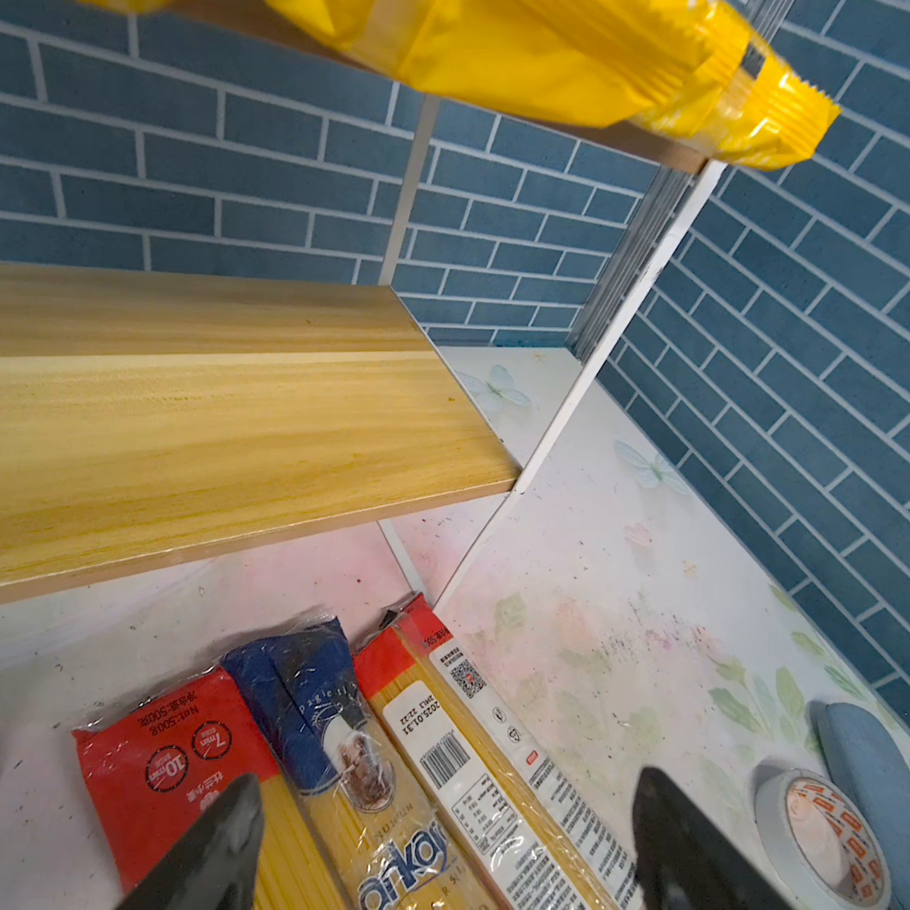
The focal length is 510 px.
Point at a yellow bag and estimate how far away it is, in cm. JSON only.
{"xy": [481, 54], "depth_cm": 9.7}
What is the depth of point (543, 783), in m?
0.337
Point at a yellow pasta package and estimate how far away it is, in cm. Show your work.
Pixel: (541, 842)
Edge pixels: (446, 819), (537, 745)
Apparent span = √((537 - 446)² + (819 - 745)²) = 117 px
Actual span ≈ 7.8 cm
Depth = focal length × actual span / apparent span = 510 × 7.8 / 117 = 34.0 cm
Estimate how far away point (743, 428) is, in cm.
67.6
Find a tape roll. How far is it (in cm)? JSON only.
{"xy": [824, 851], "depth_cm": 38.7}
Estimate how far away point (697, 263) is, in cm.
69.6
